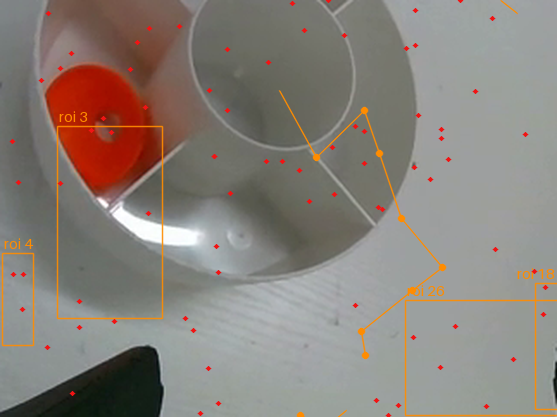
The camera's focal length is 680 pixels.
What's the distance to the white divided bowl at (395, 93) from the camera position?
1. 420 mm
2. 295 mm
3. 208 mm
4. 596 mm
2
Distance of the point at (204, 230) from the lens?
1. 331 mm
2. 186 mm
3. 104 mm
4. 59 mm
1
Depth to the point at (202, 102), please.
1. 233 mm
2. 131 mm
1
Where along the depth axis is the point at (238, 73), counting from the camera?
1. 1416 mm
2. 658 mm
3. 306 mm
3
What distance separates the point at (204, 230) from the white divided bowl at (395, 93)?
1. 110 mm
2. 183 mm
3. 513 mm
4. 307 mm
1
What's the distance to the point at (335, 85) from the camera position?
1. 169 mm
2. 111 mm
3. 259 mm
3
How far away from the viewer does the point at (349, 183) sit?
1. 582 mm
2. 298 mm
2
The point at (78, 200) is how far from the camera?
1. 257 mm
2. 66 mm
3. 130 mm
1
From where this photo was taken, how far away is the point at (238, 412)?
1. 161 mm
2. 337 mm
2
